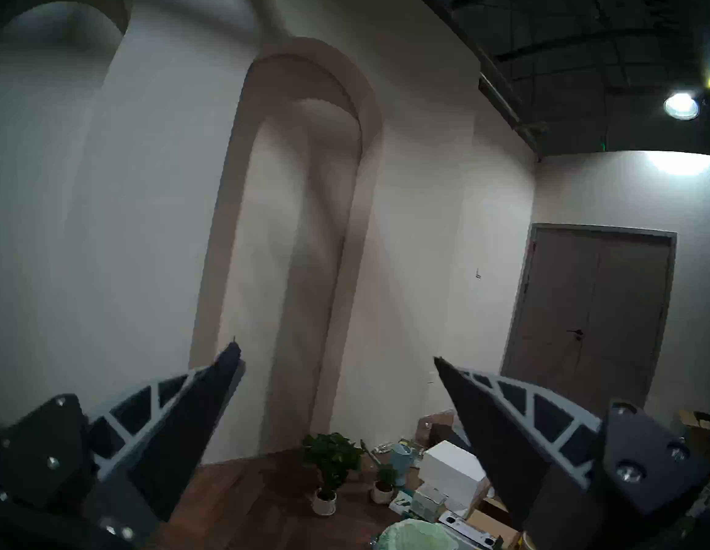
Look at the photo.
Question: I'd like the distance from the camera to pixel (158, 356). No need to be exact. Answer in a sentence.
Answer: The distance between the lens and pixel (158, 356) is 103 cm.

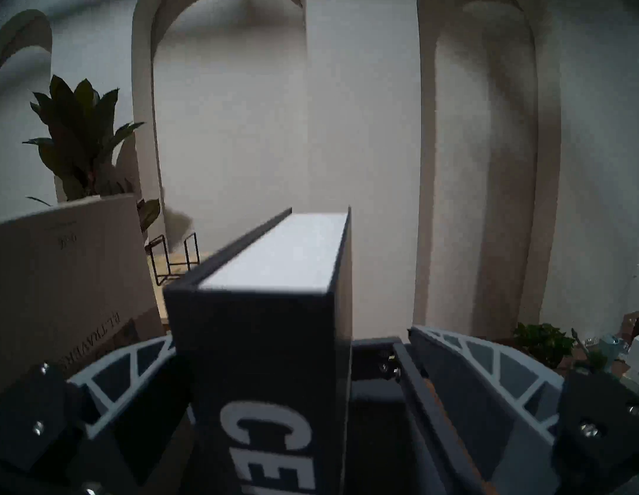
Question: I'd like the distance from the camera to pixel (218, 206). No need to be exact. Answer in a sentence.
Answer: The distance between the lens and pixel (218, 206) is 146 cm.

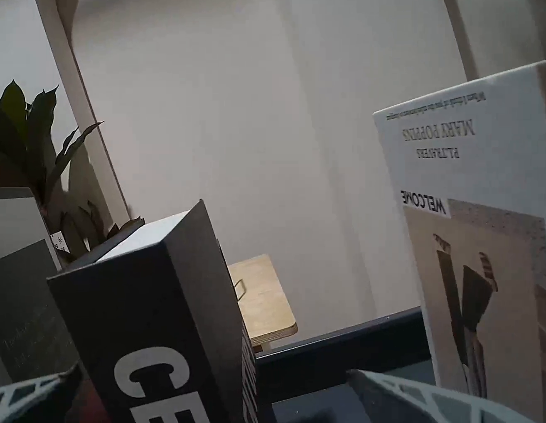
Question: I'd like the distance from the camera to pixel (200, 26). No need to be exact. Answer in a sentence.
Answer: The distance between the lens and pixel (200, 26) is 148 cm.

